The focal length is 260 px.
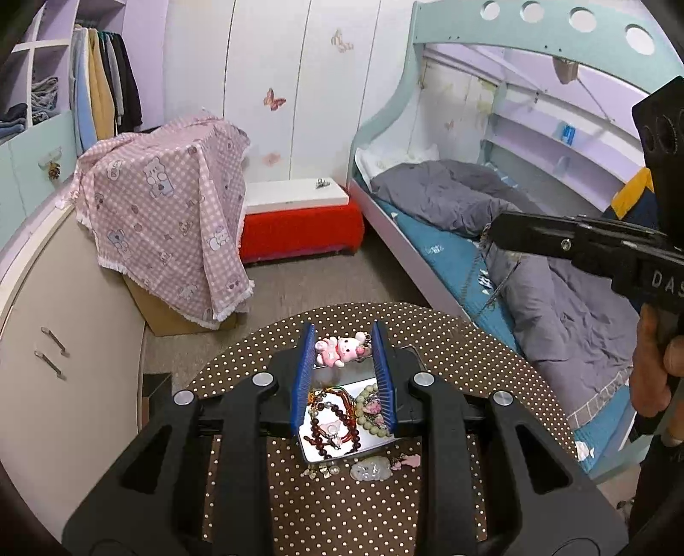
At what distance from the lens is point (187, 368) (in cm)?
92.9

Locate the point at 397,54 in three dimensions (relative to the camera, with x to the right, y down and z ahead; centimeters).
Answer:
(32.9, -127.2, 119.4)

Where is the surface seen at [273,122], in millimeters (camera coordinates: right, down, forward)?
(-387, -794, 1287)

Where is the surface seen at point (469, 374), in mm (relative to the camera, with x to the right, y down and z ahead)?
(179, 156, 321)

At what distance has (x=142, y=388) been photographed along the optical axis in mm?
786

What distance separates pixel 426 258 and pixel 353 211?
0.55 meters

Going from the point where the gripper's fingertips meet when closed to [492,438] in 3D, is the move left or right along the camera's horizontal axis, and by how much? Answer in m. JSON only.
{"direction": "right", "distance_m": 0.040}

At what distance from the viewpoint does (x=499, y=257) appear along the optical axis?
91.9cm

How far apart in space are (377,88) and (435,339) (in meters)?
1.52

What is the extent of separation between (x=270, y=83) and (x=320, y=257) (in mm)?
1067

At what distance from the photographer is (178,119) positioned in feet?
3.12

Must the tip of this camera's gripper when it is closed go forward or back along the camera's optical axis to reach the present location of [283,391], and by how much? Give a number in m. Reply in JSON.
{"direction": "back", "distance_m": 0.056}

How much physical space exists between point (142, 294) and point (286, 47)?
4.506 feet

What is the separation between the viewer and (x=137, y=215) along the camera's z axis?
0.65 meters

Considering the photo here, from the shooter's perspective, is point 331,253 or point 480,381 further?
point 331,253

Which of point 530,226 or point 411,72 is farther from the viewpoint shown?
point 411,72

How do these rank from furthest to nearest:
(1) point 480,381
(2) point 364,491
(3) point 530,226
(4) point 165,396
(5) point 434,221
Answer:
(5) point 434,221 → (4) point 165,396 → (1) point 480,381 → (2) point 364,491 → (3) point 530,226

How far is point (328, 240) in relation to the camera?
1499 millimetres

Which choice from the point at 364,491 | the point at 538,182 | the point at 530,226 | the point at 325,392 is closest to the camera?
the point at 530,226

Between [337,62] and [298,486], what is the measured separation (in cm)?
166.0

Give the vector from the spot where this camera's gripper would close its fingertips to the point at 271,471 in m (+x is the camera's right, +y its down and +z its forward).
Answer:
(-0.074, 0.180, 0.074)

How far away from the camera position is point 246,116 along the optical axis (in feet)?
3.96

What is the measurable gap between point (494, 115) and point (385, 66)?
3.388 feet

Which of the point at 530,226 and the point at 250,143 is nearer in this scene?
the point at 530,226

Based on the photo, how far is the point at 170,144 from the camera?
636mm

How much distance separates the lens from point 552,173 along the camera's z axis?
124.3 centimetres

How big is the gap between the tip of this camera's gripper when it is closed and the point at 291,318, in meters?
0.26
